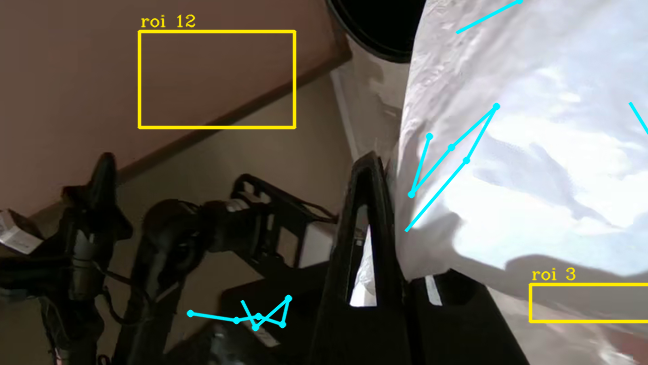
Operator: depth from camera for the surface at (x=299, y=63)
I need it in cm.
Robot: 98.6 cm
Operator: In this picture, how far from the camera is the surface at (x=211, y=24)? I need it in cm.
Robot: 83.2 cm
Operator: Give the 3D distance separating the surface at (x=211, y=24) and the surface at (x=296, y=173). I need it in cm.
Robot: 46.3 cm
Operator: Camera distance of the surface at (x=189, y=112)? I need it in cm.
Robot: 84.9 cm
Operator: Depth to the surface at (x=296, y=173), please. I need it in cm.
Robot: 118.4 cm
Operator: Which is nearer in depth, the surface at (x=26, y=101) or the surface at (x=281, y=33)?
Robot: the surface at (x=26, y=101)
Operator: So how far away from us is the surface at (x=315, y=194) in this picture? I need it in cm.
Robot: 125.1 cm
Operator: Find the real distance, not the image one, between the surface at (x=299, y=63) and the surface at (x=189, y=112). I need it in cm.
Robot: 27.7 cm
